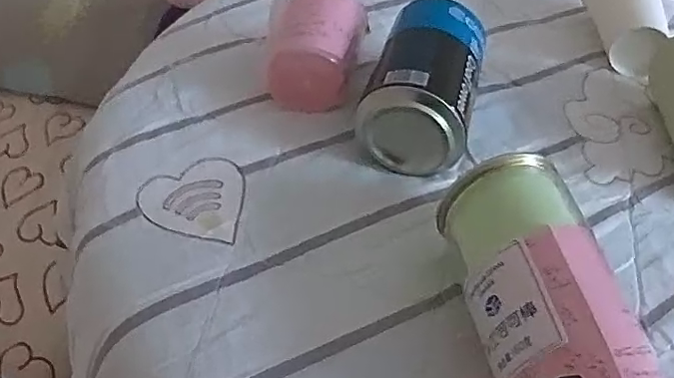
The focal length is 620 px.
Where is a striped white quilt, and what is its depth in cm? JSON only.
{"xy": [291, 307], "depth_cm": 29.6}
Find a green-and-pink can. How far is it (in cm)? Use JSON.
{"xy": [550, 292], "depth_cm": 22.1}
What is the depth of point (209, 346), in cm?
28.6
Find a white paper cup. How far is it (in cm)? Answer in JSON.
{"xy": [622, 5], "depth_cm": 38.5}
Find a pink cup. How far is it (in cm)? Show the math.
Position in the image: (313, 40)
Endpoints: (267, 34), (356, 59)
Span in pixels = √((356 - 267)² + (59 - 34)²) = 92 px
Physical span ≈ 5.8 cm
Distance = focal length × physical span / span in pixels = 620 × 5.8 / 92 = 39.1 cm
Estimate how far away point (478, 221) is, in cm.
26.5
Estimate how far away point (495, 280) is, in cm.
24.0
